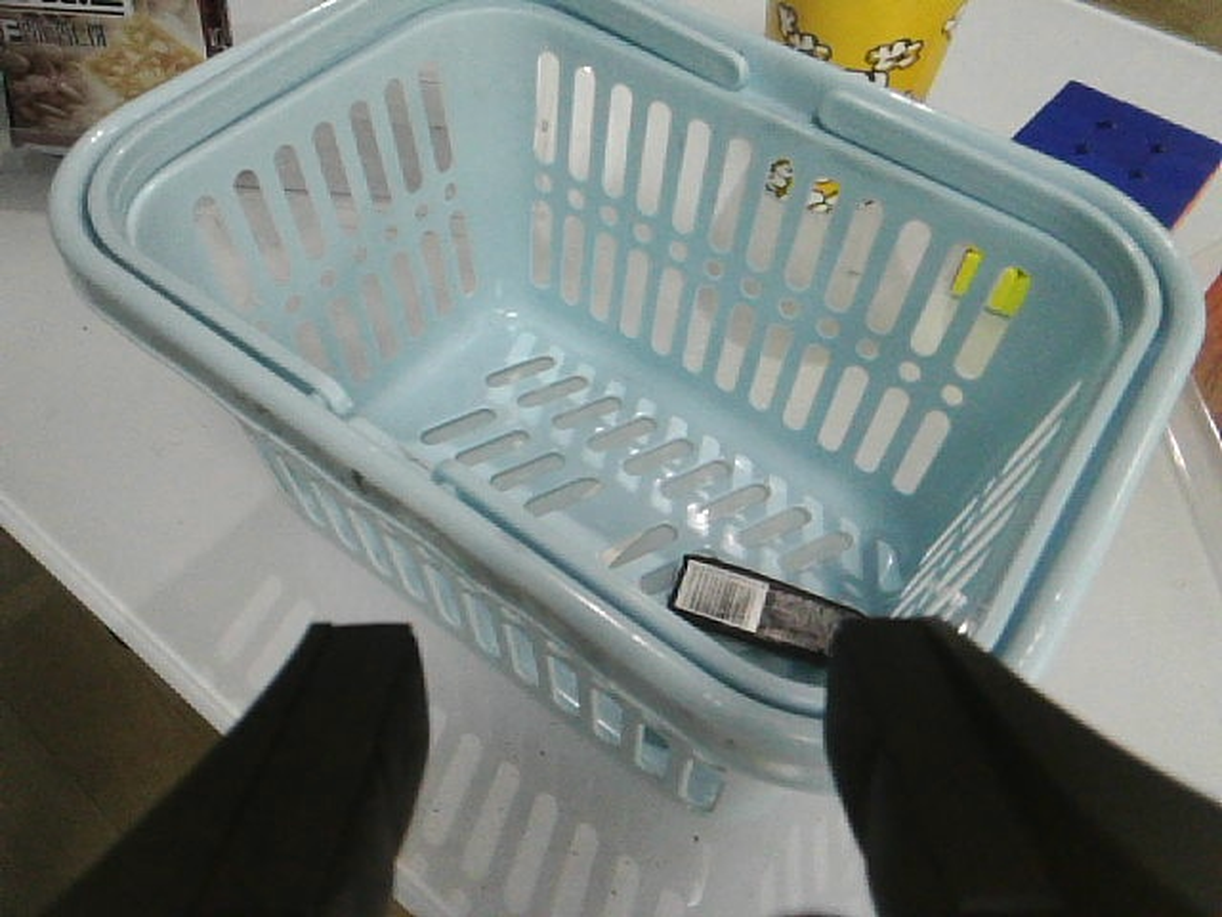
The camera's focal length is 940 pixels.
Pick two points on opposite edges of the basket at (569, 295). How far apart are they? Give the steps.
True span: about 25.3 cm
Edge pixels: (430, 608), (781, 48)
Span in pixels = sqrt((781 - 430)^2 + (608 - 48)^2) = 661 px
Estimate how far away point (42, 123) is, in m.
0.546
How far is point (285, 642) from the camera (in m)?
0.400
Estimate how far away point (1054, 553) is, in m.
0.224
